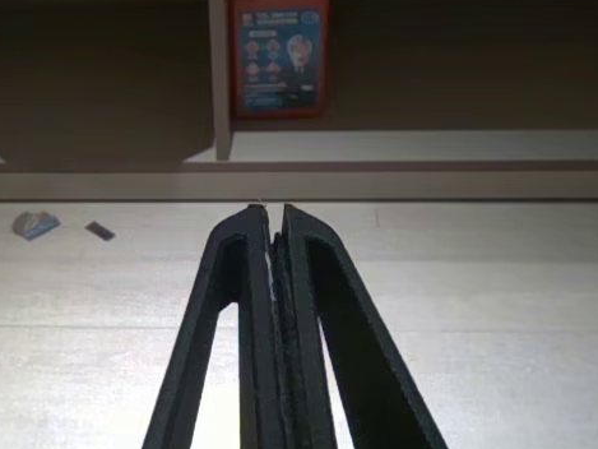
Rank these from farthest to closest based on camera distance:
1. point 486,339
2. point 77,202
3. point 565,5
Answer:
point 565,5, point 77,202, point 486,339

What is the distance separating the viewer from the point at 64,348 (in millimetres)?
998

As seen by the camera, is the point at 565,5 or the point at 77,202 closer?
the point at 77,202

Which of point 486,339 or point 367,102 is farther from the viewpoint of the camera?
point 367,102

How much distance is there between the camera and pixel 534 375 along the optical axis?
39.52 inches

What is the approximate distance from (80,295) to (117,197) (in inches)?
7.58

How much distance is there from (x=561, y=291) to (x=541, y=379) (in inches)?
6.19

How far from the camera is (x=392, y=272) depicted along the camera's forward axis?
3.695 feet

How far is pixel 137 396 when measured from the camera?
945 millimetres

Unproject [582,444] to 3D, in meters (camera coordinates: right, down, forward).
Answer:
(0.306, 0.241, 0.931)

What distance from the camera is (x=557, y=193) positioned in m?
1.240

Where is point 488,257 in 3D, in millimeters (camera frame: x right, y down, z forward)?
(253, 45, 1159)

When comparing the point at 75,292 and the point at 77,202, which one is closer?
the point at 75,292

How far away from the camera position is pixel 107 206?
3.972 feet

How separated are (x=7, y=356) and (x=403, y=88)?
28.65 inches

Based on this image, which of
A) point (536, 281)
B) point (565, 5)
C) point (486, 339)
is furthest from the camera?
point (565, 5)

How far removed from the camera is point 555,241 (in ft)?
3.894

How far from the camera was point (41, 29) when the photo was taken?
4.760 ft

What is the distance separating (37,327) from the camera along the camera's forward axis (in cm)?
102.5

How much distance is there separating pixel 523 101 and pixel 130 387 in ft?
2.426

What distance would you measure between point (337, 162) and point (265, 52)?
0.612 feet

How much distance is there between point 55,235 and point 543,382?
0.674m

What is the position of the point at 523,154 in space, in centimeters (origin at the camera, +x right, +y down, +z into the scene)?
(30.9, -9.6, 120.9)
